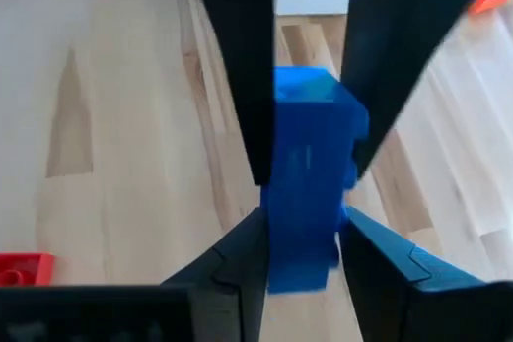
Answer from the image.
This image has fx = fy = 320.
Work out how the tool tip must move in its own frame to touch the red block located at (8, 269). left by 6.7 in, down by 2.7 in, forward by 2.3 in
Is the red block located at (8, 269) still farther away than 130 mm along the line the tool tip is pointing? no
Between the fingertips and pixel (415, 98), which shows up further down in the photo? the fingertips
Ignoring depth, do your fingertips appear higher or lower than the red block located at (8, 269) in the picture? higher
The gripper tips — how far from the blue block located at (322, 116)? roughly 1.8 in
